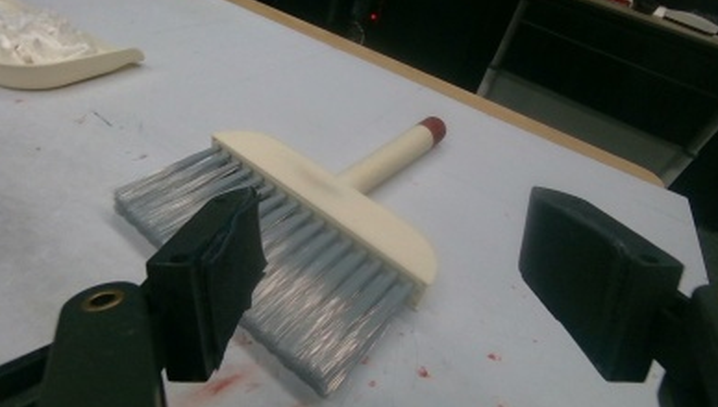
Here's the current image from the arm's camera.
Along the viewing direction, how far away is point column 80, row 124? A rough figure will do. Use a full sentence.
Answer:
The distance between the lens and point column 80, row 124 is 26 centimetres.
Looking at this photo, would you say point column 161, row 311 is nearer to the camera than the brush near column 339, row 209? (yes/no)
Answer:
Yes.
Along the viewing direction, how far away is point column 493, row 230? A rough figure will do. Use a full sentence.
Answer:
The camera is separated from point column 493, row 230 by 28 centimetres.
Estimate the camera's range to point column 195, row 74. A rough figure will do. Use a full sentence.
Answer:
From the lens, point column 195, row 74 is about 35 centimetres away.
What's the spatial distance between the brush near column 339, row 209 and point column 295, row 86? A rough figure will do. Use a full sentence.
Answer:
A straight line from the brush near column 339, row 209 to point column 295, row 86 would be 20 centimetres long.
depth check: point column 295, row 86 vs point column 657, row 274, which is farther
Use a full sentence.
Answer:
Of point column 295, row 86 and point column 657, row 274, the more distant from the viewpoint is point column 295, row 86.
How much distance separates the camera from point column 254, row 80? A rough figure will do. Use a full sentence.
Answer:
From the lens, point column 254, row 80 is about 37 centimetres away.
